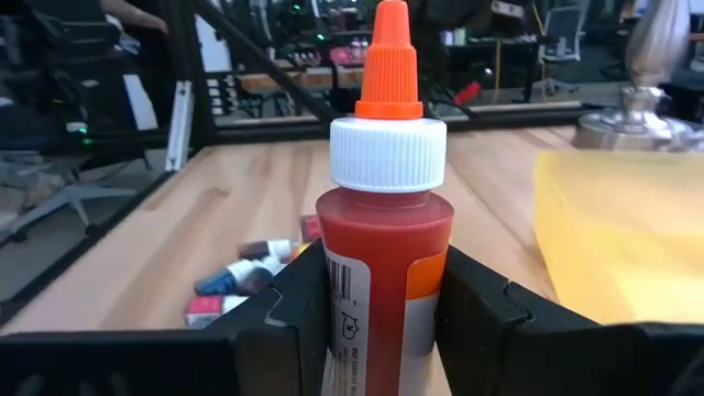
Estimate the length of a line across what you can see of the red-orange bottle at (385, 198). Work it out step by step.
True size ≈ 2.9 cm
Edge pixels: (319, 198), (441, 198)
Apparent size = 441 − 319 = 122 px
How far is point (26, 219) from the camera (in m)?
2.144
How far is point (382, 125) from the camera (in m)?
0.075
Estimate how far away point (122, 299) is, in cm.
25.2
